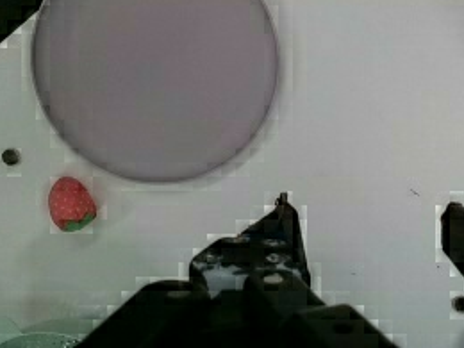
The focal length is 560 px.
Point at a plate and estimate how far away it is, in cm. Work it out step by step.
Pixel: (154, 56)
Edges: (33, 58), (277, 58)
Apparent size = 277 - 33 = 244 px
True size ≈ 21.4 cm
Depth = focal length × true size / apparent size = 560 × 21.4 / 244 = 49.1 cm
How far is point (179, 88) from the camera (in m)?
0.498
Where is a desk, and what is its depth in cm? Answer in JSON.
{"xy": [430, 81], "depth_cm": 52.2}
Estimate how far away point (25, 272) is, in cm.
50.7
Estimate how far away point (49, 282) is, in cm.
50.8
